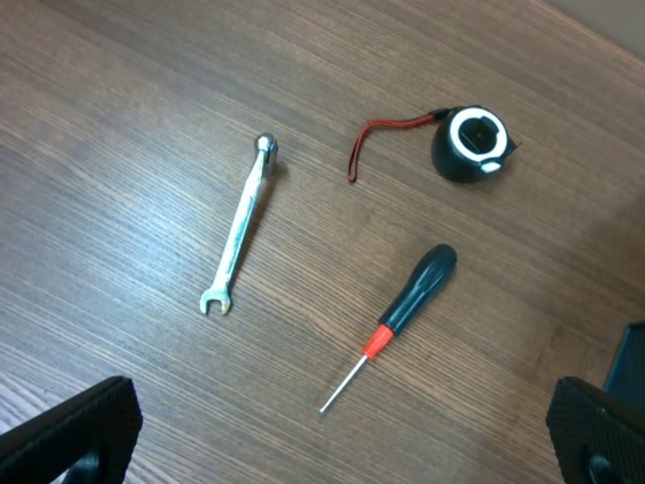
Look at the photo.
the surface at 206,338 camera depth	29.4 cm.
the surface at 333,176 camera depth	33.5 cm.
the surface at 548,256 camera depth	33.4 cm.
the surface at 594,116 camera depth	37.6 cm.
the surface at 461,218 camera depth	33.6 cm.
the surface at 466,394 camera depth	29.9 cm.
